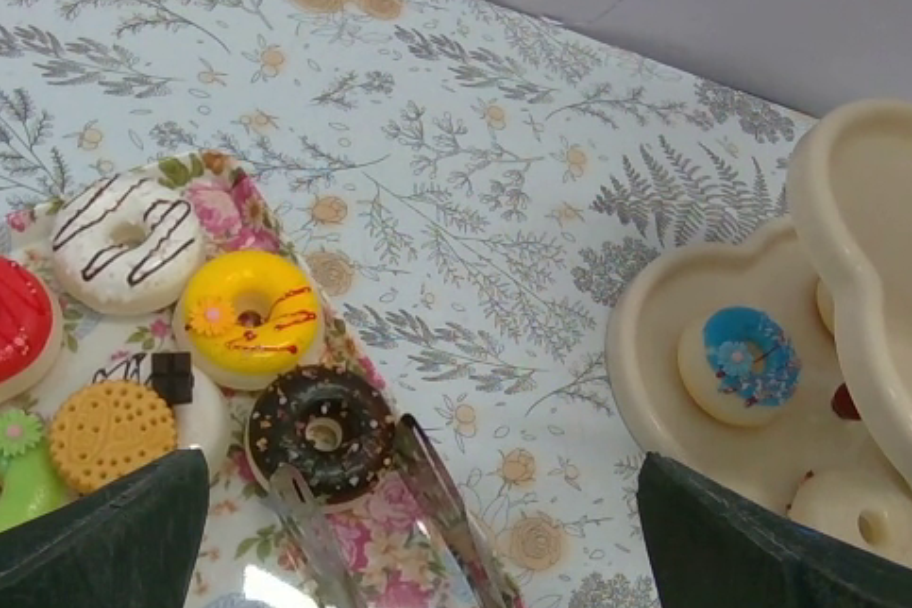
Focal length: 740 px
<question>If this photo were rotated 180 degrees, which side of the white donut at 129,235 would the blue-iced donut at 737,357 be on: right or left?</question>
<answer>left</answer>
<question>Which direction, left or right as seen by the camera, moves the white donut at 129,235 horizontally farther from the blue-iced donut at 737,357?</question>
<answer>left</answer>
